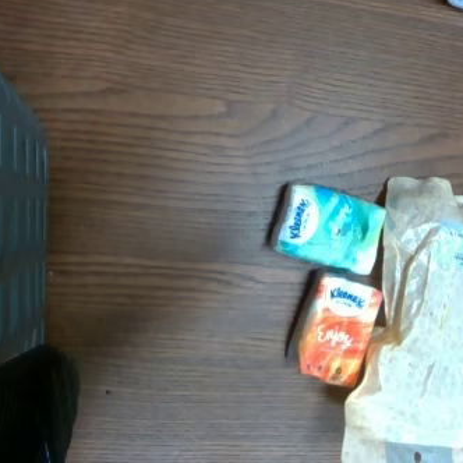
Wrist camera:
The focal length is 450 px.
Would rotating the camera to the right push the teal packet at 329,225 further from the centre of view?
no
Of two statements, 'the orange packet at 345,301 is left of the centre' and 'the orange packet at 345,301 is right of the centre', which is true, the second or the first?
the second
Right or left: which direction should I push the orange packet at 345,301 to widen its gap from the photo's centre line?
right
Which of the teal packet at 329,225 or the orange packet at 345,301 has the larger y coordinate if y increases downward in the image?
the orange packet
